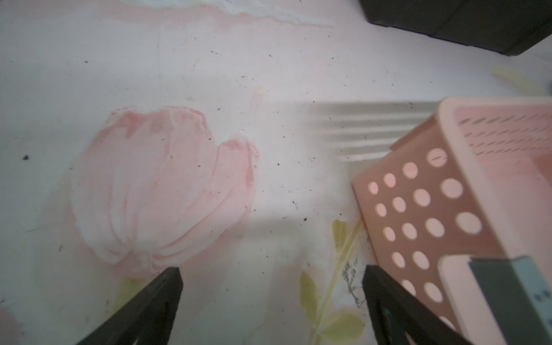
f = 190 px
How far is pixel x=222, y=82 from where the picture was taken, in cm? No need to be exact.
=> 16
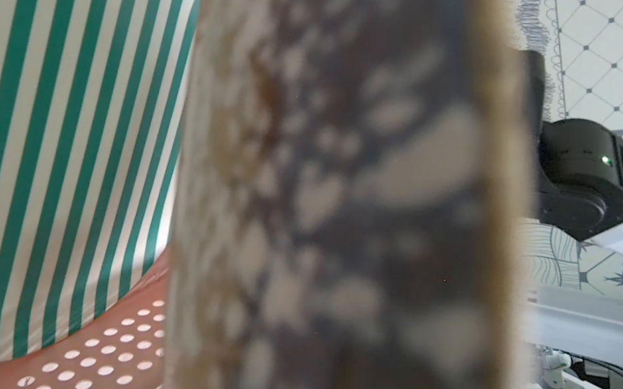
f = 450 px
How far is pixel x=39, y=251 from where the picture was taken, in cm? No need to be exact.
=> 22
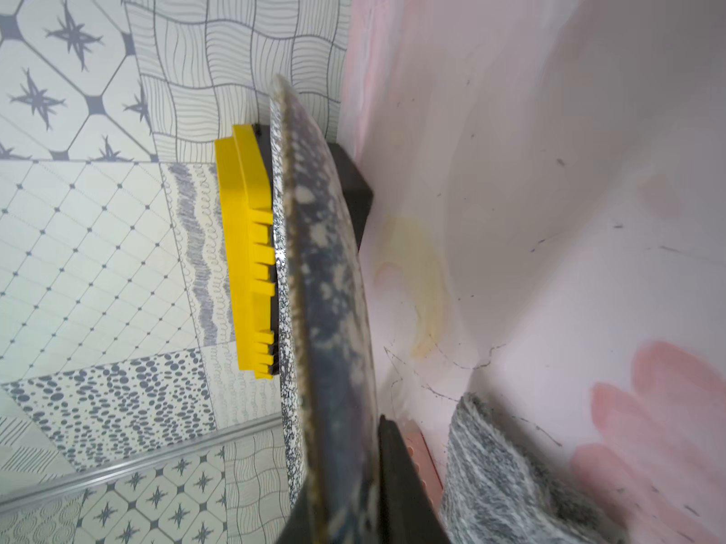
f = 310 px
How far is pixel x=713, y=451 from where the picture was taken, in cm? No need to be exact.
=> 14
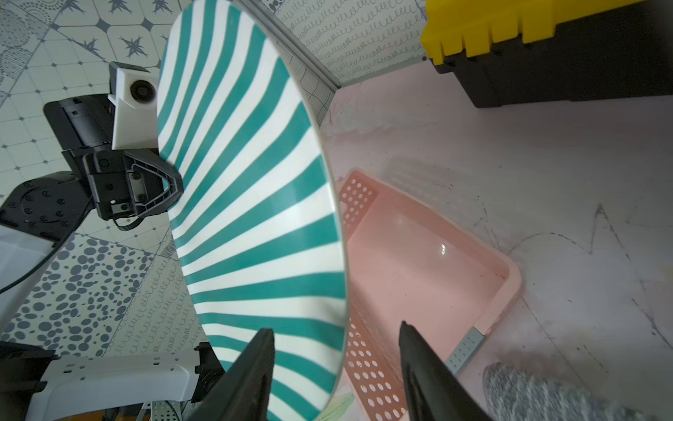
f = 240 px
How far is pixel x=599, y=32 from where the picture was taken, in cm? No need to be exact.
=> 20
